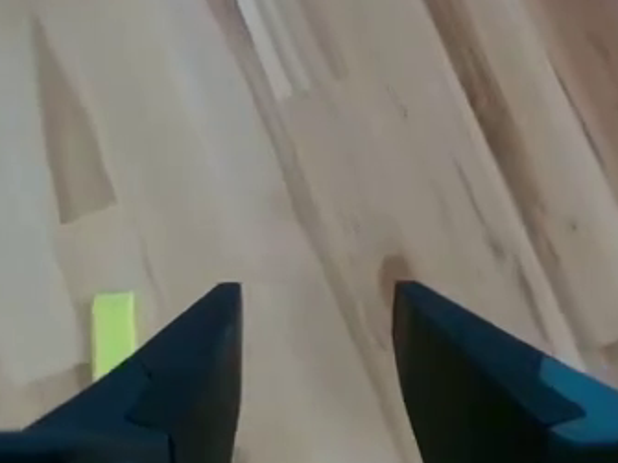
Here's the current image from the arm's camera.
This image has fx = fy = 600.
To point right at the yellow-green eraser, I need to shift 8.6cm to the left and 10.7cm down.
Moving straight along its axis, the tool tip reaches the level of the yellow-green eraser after 15.7cm.
